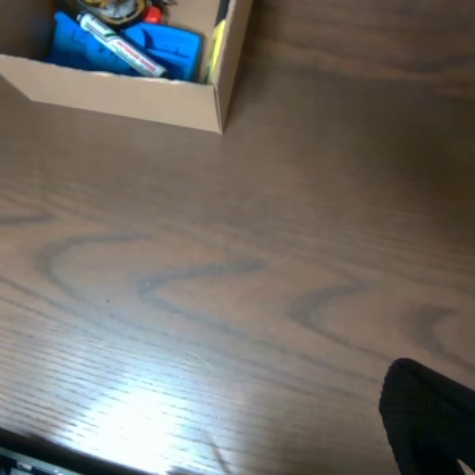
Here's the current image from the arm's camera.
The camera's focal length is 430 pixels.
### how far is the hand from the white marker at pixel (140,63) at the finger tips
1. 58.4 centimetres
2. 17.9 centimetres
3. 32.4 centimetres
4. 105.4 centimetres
3

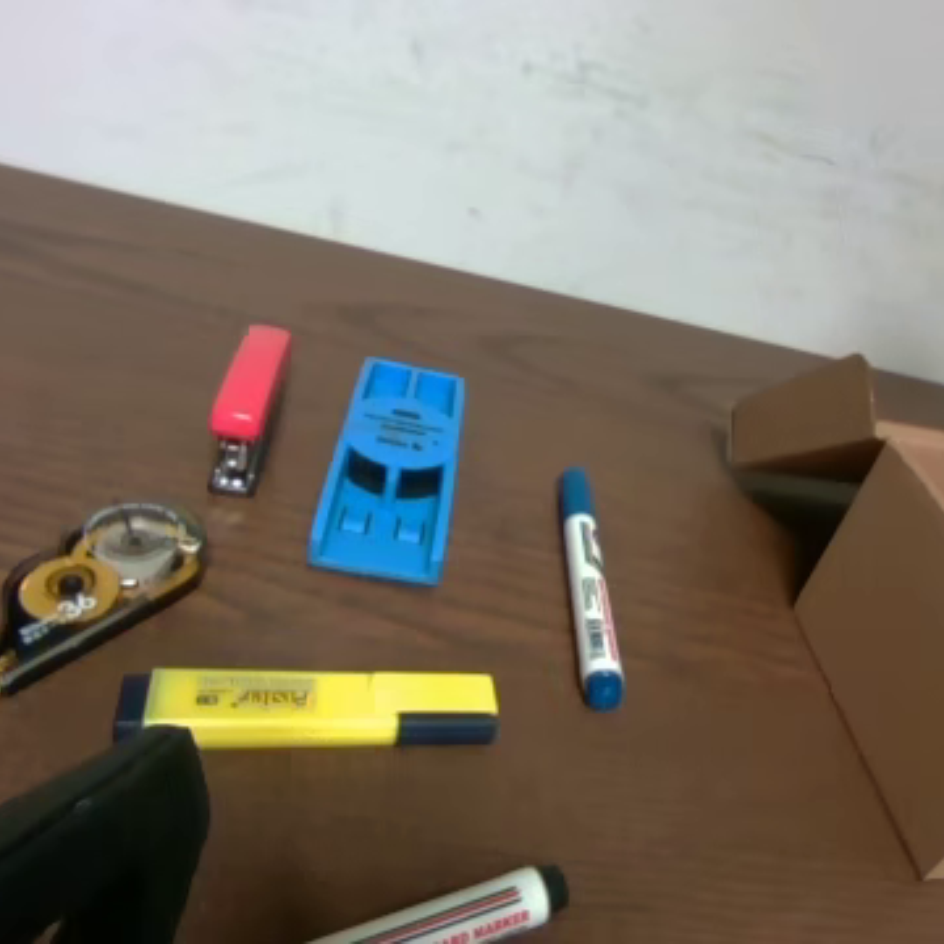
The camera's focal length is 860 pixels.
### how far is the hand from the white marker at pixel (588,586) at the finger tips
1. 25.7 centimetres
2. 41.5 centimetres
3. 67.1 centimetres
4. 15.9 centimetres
1

